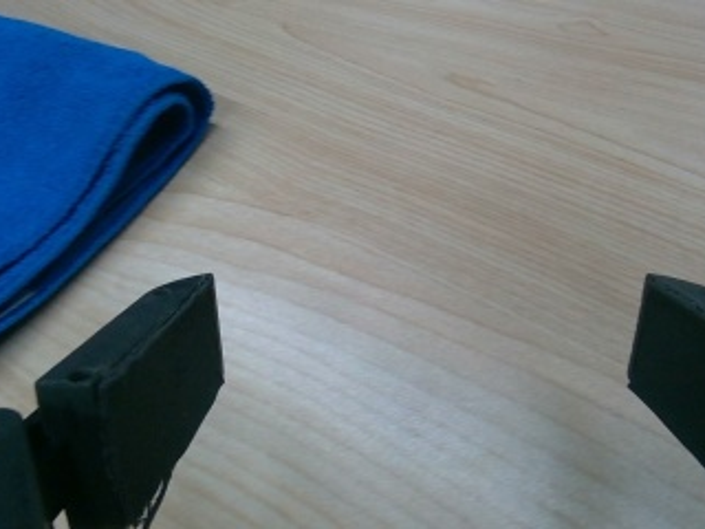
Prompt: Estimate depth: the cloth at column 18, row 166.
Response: approximately 0.175m

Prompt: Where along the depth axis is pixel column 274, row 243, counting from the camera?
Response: approximately 0.163m

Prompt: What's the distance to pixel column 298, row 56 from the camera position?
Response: approximately 0.222m

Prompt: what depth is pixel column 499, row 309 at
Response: approximately 0.138m

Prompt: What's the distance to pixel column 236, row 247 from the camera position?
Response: approximately 0.164m

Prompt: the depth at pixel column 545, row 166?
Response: approximately 0.166m

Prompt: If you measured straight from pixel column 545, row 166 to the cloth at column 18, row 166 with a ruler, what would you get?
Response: approximately 0.186m

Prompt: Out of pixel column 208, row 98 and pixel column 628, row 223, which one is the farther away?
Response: pixel column 208, row 98

